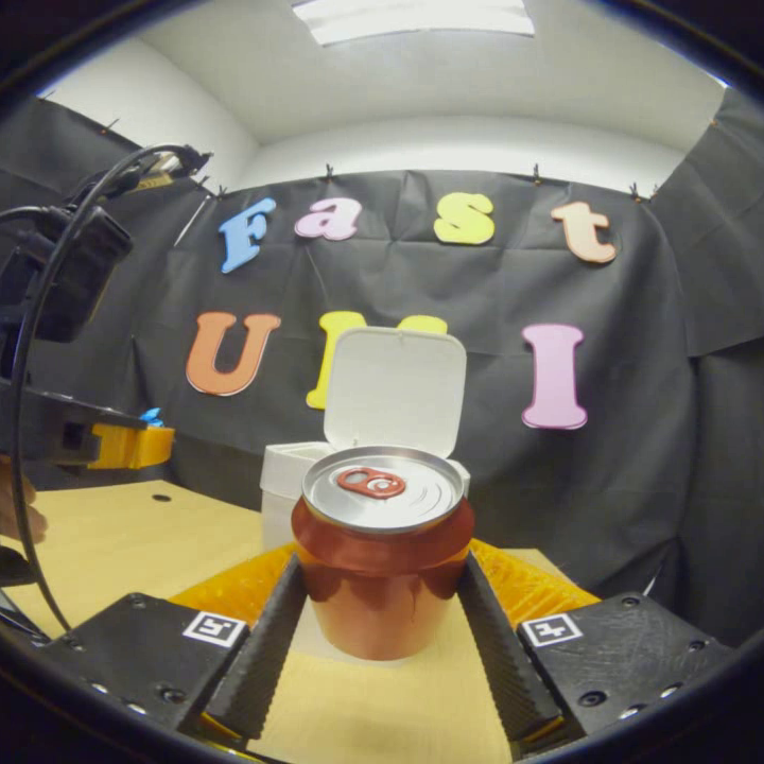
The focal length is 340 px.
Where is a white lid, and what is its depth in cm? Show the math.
Location: (396, 378)
Edge pixels: (328, 384), (462, 398)
Size in the image = √((462 - 328)² + (398 - 384)²) = 135 px
True size ≈ 19.5 cm
Distance = focal length · true size / size in the image = 340 · 19.5 / 135 = 49.1 cm
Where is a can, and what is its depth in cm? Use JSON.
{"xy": [381, 518], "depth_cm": 9.5}
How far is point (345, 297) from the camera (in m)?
0.947
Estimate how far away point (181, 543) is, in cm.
53.8
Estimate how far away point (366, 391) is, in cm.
49.0
